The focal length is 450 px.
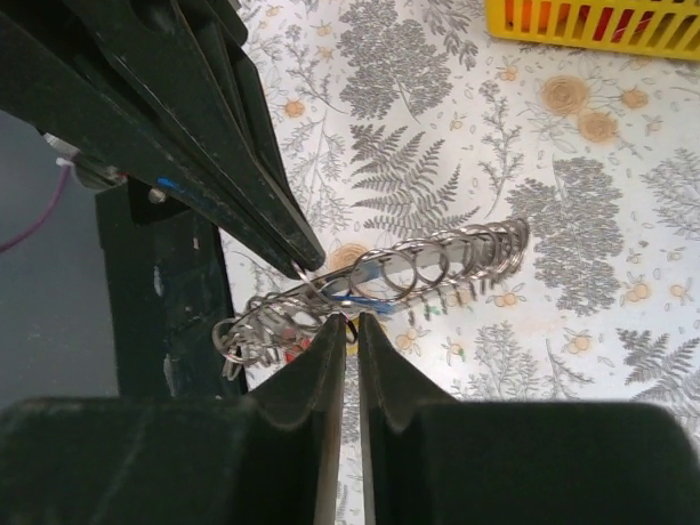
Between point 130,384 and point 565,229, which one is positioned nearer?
point 565,229

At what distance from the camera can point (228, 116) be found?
0.364 ft

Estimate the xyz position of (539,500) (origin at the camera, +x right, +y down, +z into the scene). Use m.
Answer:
(0.013, 0.017, 0.031)

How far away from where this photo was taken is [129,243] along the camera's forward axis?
0.455 metres

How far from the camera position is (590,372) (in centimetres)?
32.8

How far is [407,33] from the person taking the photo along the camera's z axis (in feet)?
1.444

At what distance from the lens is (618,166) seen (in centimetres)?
36.1

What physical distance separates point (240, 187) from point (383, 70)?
364 millimetres

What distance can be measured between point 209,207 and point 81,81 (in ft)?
0.130

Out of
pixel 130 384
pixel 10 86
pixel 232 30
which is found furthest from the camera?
pixel 130 384

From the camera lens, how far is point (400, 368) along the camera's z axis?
0.323 feet

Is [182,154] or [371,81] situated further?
[371,81]

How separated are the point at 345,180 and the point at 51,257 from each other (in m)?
0.325

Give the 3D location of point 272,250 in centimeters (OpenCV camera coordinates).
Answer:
(-2.3, -0.4, 13.3)

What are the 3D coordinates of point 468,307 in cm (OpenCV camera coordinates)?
(9.6, 3.6, 36.1)

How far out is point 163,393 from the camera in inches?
15.87

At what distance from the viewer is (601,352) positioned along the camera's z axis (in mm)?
330

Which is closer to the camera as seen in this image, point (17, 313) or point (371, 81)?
point (371, 81)

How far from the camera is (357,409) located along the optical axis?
361mm

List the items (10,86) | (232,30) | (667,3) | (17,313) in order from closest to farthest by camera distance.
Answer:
(10,86) < (232,30) < (667,3) < (17,313)

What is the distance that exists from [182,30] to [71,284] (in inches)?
17.52

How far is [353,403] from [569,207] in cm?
23.7

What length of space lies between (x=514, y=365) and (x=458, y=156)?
0.183m
